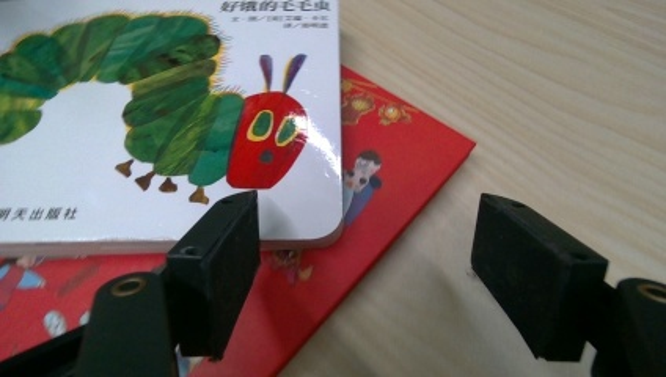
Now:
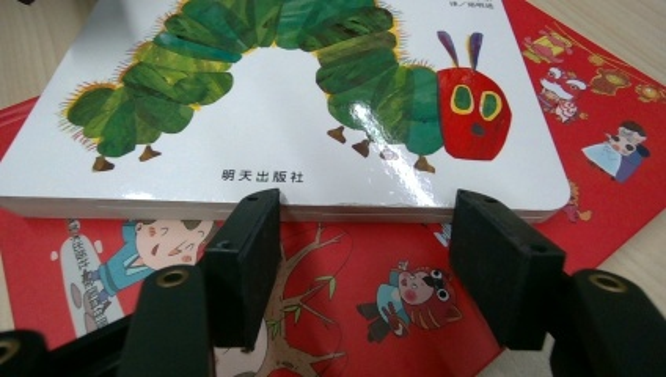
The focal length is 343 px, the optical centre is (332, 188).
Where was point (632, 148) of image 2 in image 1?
[365, 181]
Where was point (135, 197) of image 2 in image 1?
out of view
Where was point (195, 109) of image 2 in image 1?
out of view
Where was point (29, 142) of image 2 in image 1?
out of view
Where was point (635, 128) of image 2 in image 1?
[372, 156]
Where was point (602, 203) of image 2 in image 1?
[325, 254]
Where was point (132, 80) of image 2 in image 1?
out of view
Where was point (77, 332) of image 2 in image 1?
out of view
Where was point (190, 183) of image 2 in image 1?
out of view
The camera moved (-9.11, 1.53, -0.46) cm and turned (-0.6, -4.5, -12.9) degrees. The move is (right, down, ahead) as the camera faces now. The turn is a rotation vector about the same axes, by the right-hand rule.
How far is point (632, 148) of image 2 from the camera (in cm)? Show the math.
Match in image 1: (365, 181)
Lens distortion: small
Corrected for the turn = (365, 181) rotated by (0.6, 4.5, 12.9) degrees = (393, 188)
Disparity in x = 393 - 632 = -239 px
Pixels from centre = 393 - 332 = 61 px
Depth = (focal length * move right - pixels from centre * move ahead) / disparity = (343 * (-9.11) - 61 * (-0.46)) / (-239) = (-3124.73 - (-28.06)) / (-239) = -3096.67 / (-239) = 13.0 cm
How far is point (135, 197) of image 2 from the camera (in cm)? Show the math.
Match in image 1: out of view, so can't triangulate
Estimated depth: about 9.1 cm
